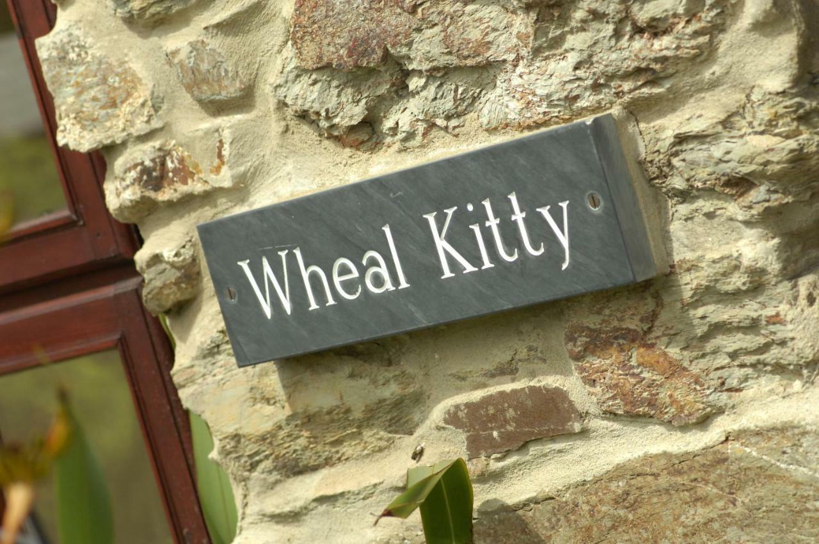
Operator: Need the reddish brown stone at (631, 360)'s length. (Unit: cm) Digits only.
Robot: 11.0
